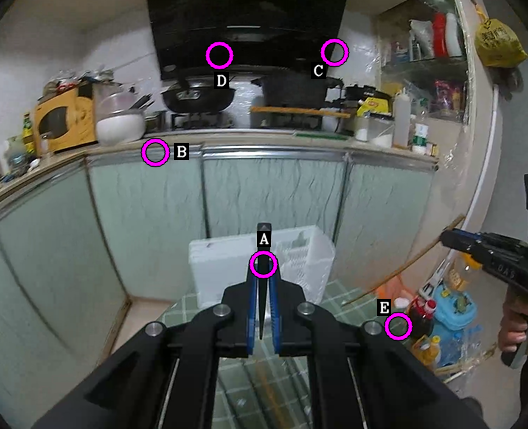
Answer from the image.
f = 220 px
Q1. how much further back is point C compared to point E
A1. 55.1 cm

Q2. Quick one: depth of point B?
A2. 58.2 cm

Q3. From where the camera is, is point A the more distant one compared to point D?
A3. no

